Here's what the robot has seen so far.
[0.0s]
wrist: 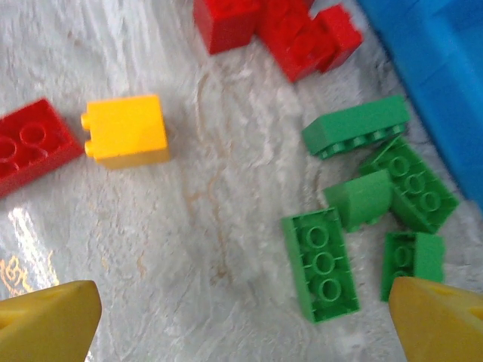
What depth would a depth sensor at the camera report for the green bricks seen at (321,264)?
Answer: 18.5 cm
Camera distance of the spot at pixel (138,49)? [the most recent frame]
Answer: 20.0 cm
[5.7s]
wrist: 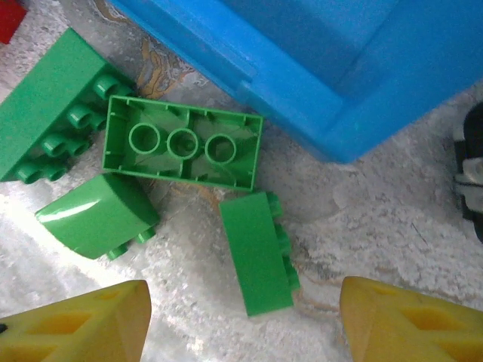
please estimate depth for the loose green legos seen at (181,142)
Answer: 13.2 cm
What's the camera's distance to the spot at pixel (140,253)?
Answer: 14.8 cm
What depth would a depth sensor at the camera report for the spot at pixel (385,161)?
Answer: 14.5 cm
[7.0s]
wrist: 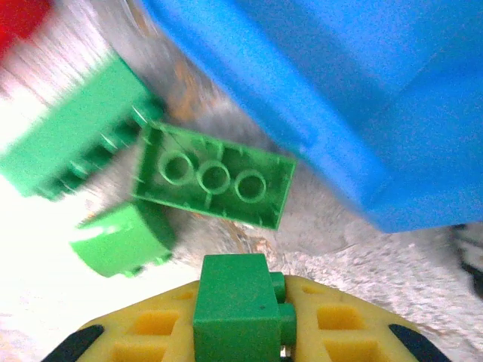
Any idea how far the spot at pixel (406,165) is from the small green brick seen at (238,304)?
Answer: 6.6 cm
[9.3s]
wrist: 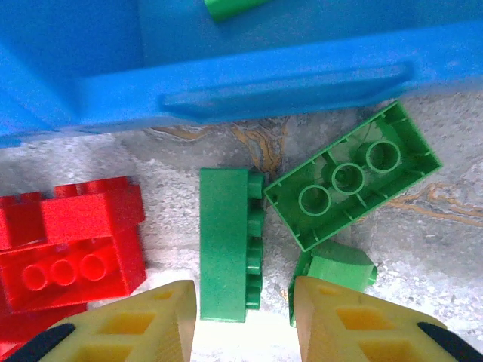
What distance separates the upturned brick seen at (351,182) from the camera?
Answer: 13.1 cm
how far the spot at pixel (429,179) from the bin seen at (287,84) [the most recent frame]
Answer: 9.2 cm
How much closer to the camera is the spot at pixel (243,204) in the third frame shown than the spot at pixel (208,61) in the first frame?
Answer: 7.1 cm
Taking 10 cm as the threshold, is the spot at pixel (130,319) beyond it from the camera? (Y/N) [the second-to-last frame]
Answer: N
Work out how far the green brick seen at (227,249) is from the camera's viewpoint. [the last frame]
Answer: 11.7 cm
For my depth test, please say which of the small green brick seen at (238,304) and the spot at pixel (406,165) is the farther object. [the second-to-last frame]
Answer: the spot at pixel (406,165)
